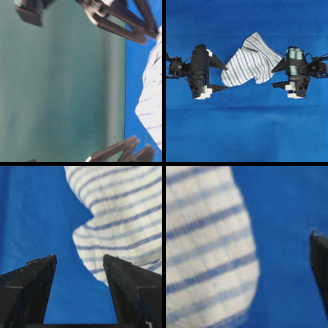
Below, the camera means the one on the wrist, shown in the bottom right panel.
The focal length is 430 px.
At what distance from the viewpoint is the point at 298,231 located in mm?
268

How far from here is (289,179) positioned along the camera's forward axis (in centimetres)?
28.2

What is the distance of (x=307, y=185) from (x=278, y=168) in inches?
0.89

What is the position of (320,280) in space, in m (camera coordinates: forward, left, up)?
(0.152, -0.026, -0.012)

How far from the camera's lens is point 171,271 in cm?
22.7

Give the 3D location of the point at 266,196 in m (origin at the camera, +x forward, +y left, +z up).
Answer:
(0.275, -0.012, 0.032)

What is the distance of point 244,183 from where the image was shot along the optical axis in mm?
278

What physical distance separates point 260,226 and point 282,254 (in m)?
0.022

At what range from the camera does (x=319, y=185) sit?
282 millimetres

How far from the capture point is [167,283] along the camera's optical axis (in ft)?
0.736

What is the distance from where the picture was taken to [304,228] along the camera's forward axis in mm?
269

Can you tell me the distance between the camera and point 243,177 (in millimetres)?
280

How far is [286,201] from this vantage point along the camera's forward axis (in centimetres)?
27.5

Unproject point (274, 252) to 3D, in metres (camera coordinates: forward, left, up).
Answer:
(0.261, -0.016, -0.003)
